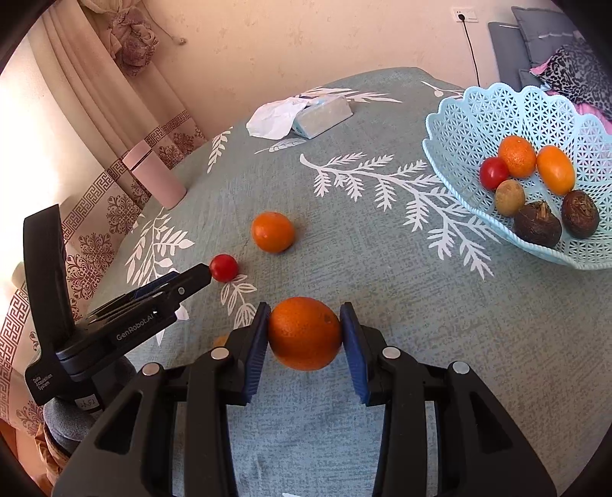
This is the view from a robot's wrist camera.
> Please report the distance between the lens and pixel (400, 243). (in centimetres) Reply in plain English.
Pixel (400, 243) is at a depth of 16.5 cm.
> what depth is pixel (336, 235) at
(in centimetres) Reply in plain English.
The depth of pixel (336, 235) is 20.0 cm.
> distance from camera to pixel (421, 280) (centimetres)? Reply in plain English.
Pixel (421, 280) has a depth from the camera of 14.2 cm.
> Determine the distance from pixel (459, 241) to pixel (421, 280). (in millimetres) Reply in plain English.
The distance of pixel (459, 241) from pixel (421, 280) is about 44 mm.
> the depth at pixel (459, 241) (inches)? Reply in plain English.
The distance from the camera to pixel (459, 241) is 5.6 in.
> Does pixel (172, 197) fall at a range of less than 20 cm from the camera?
no
